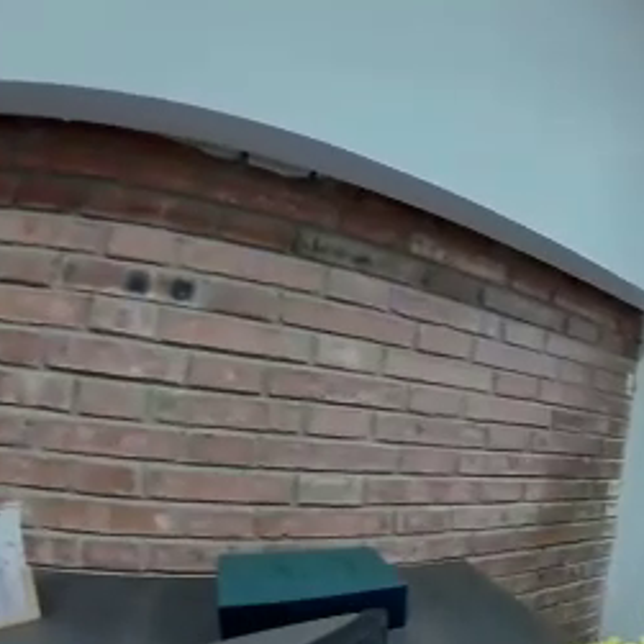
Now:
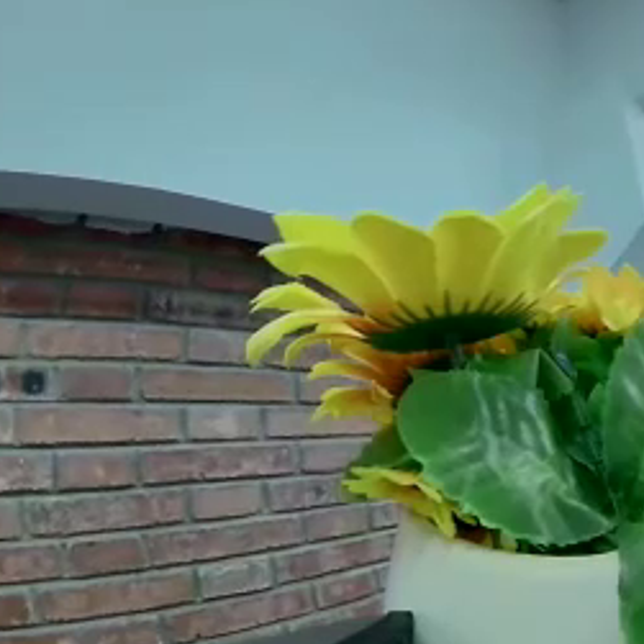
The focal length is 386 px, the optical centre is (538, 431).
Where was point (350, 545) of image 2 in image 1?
[435, 483]
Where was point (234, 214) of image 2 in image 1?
[382, 172]
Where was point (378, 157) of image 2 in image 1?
[518, 140]
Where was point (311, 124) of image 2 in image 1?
[463, 102]
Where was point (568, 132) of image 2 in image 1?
out of view
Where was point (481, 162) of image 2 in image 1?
[609, 156]
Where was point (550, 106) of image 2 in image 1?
out of view
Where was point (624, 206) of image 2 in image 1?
out of view
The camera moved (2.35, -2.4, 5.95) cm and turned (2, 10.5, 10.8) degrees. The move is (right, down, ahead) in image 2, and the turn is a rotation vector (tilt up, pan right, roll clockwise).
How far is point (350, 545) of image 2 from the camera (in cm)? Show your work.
Same point in image 1: (435, 483)
Lens distortion: too large to triangulate
Depth by eye ≈ 61.9 cm
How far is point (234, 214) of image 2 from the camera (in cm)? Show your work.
Same point in image 1: (382, 172)
Lens distortion: too large to triangulate
Depth by eye ≈ 39.8 cm
